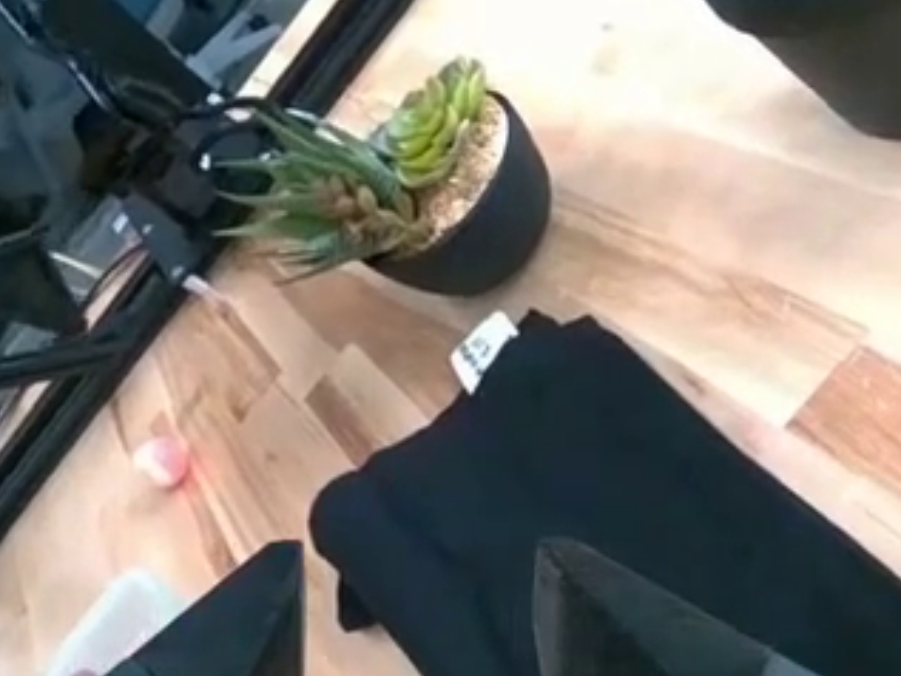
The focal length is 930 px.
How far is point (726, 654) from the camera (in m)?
0.074
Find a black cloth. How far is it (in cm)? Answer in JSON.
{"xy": [569, 455], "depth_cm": 36.8}
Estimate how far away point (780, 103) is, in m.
0.388
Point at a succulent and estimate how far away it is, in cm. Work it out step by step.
Pixel: (424, 132)
Edges: (401, 181), (461, 61)
Size in pixels = sqrt((461 - 401)**2 + (181 - 61)**2) = 134 px
Actual size ~ 6.2 cm
Distance from the camera = focal length * actual size / size in pixels = 930 * 6.2 / 134 = 43.0 cm
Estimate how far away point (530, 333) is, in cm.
41.5
